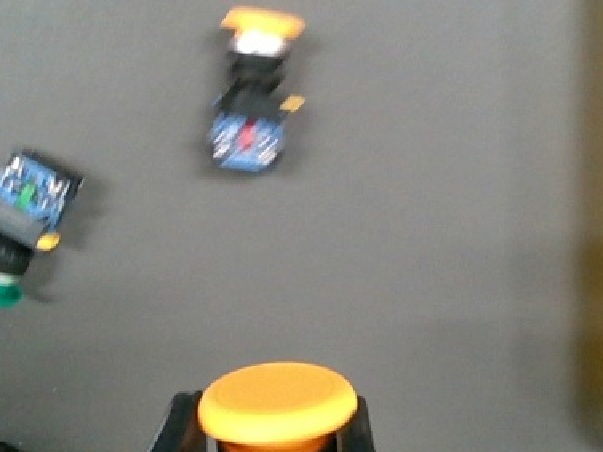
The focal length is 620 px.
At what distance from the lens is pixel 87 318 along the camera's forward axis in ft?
1.14

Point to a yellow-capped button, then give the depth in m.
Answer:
[279, 430], 0.136 m

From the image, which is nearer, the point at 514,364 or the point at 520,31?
the point at 520,31

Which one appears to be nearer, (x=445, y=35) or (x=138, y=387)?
(x=445, y=35)

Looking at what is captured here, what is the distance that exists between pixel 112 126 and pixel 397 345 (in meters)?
0.20

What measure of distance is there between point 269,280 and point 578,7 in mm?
224

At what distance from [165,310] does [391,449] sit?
16.1 centimetres

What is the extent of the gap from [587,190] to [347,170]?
0.454 ft

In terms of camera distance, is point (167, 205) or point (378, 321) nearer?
point (167, 205)

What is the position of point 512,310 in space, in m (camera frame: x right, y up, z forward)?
(0.124, -0.050, 0.364)

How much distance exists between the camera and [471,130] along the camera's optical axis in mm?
341

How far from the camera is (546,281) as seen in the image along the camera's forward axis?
362 millimetres

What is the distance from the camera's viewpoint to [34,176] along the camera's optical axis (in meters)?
0.30

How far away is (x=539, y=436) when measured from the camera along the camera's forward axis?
383 mm

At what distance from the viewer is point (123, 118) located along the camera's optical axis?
328 mm

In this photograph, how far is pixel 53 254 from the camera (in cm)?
34.0

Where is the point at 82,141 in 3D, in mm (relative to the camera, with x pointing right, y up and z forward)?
(-117, 45, 329)

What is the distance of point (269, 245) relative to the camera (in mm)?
347
